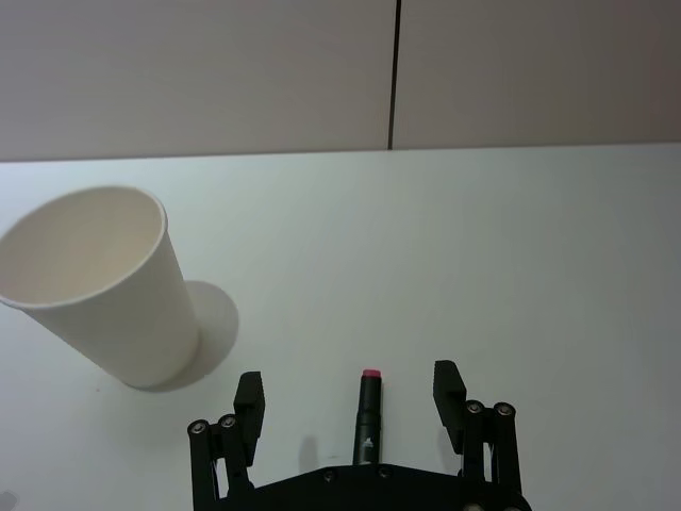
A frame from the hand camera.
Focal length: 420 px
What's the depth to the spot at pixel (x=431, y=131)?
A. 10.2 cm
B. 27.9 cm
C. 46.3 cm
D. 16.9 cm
C
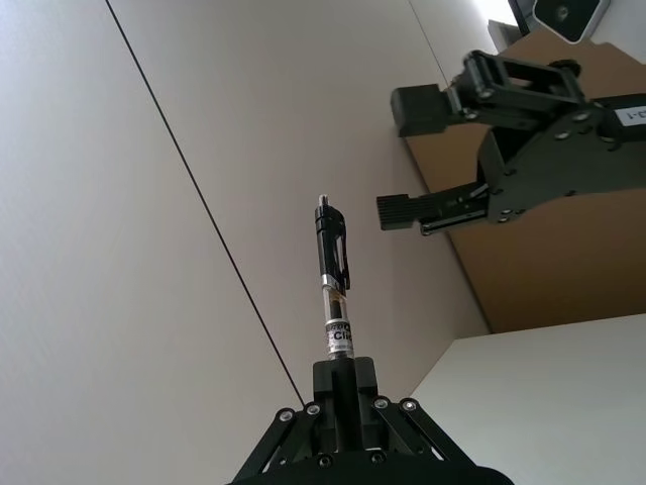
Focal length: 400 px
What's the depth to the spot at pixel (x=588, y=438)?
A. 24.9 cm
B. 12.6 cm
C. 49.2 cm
C
